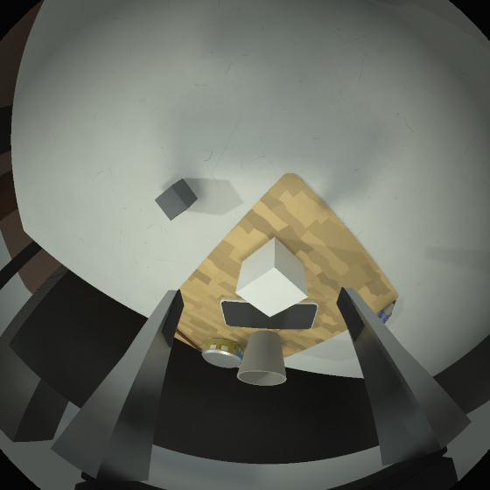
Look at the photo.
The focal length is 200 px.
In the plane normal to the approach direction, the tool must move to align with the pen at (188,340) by 5.3 inches to the left and 11.0 inches down.
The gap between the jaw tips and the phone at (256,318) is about 8.0 inches.
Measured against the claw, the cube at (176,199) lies left.
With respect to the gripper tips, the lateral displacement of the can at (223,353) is 2.0 inches to the left.
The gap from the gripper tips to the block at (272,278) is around 2.9 inches.
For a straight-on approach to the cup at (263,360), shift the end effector 0.7 inches to the right and 7.9 inches down.
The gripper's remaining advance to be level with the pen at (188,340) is 6.2 inches.
